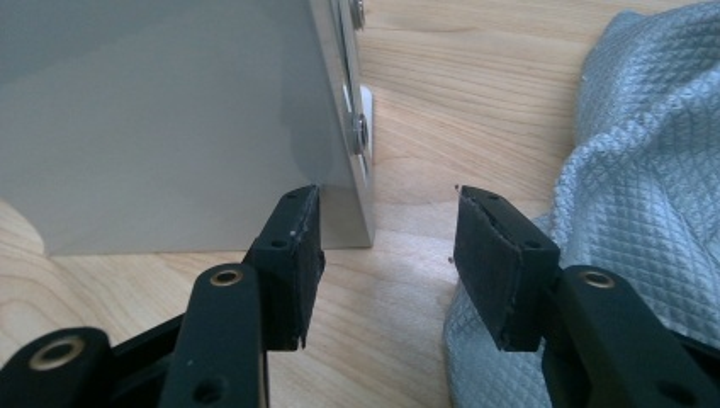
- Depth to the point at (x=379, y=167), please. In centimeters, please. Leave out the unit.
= 16
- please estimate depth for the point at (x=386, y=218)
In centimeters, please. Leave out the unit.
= 14
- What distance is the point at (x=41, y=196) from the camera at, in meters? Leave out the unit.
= 0.12
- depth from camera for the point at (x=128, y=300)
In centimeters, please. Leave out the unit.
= 14
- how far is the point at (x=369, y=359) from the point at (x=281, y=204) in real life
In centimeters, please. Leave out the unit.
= 6
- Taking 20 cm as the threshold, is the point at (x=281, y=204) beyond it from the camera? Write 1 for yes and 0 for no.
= 0
